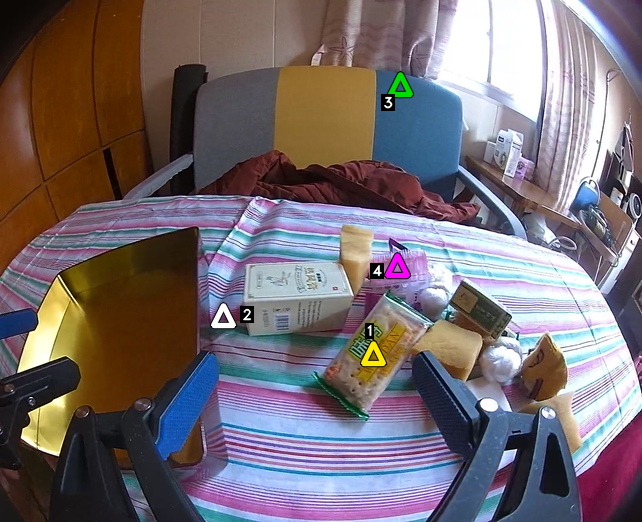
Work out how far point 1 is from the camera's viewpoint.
195 millimeters
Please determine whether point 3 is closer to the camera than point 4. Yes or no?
No
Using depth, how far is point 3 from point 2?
993 millimeters
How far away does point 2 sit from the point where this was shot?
256 millimeters
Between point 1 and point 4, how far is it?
102 millimeters
